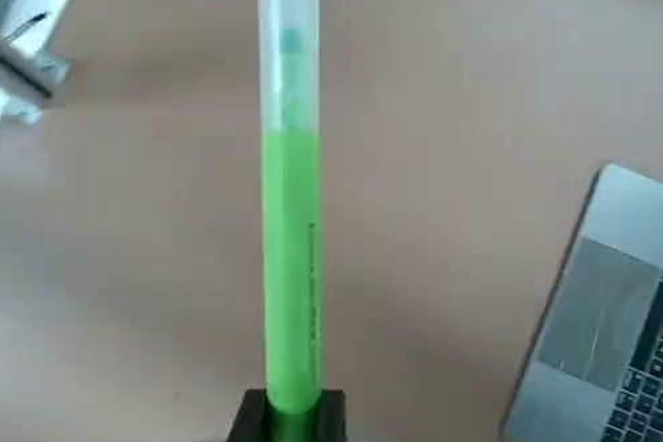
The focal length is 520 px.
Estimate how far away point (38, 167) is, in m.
0.55
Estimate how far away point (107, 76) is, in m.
0.56
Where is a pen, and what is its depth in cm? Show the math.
Position in the image: (292, 245)
Endpoints: (261, 227), (317, 227)
Size in the image = 317 − 261 = 56 px
Physical size ≈ 1.5 cm
Depth = focal length × physical size ÷ size in the image = 520 × 1.5 ÷ 56 = 13.9 cm
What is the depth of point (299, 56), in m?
0.13
